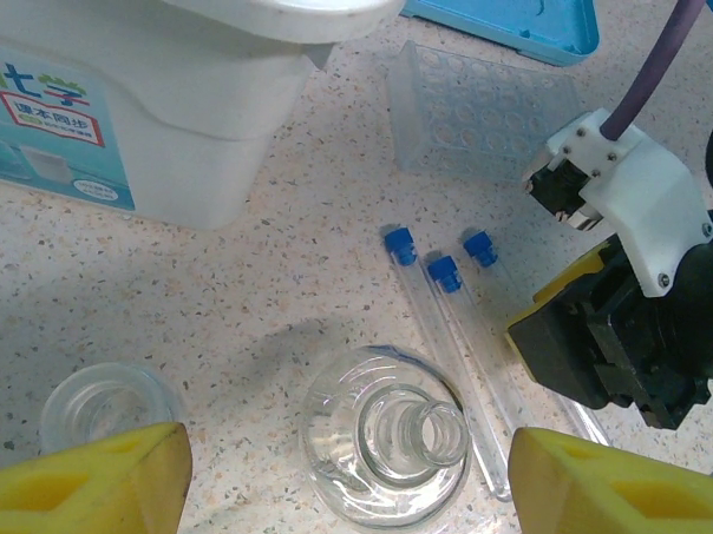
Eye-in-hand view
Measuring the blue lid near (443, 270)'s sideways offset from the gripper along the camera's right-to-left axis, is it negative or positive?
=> negative
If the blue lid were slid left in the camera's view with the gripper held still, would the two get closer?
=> yes
